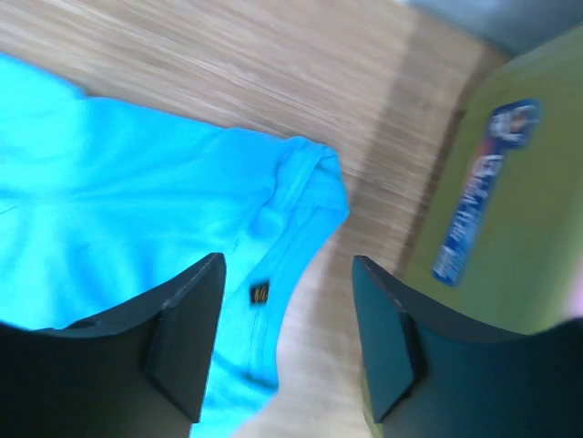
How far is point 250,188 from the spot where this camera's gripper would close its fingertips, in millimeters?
130

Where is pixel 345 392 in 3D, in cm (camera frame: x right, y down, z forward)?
(4.7, 15.4, 31.4)

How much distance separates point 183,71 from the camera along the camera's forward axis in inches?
10.30

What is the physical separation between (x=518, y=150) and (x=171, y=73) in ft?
0.769

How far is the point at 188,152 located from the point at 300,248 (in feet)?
0.369

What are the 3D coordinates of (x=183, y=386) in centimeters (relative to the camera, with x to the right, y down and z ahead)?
(-2.9, 4.5, 9.5)

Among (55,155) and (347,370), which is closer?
(55,155)

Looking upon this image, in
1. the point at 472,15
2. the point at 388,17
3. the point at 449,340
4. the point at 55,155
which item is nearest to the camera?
the point at 449,340

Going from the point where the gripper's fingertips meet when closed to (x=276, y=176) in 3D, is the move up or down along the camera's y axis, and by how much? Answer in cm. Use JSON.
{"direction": "up", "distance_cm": 5.0}

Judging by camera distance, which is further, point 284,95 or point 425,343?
point 284,95

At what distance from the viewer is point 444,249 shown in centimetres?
23.9

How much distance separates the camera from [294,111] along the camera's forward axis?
0.279 m

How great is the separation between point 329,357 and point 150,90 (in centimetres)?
25.7

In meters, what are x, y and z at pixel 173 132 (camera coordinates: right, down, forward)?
(-0.088, -0.063, 0.262)

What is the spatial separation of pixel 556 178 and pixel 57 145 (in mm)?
305

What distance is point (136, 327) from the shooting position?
2.79 inches

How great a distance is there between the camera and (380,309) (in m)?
0.102

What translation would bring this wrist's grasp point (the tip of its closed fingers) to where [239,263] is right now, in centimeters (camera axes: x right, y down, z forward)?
(-3.9, 1.7, 12.8)

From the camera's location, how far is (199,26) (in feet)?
0.853

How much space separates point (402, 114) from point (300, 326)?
0.195 m

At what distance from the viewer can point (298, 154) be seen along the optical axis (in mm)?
271

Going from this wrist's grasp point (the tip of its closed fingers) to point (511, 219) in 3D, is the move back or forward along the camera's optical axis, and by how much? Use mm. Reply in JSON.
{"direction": "forward", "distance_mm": 34}

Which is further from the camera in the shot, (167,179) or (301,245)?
(301,245)

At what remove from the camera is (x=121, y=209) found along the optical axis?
26.0cm

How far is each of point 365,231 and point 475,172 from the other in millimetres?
98

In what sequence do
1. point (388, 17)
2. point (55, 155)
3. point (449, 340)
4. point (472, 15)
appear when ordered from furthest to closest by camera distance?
point (472, 15) > point (388, 17) > point (55, 155) > point (449, 340)

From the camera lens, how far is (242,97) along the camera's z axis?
271mm
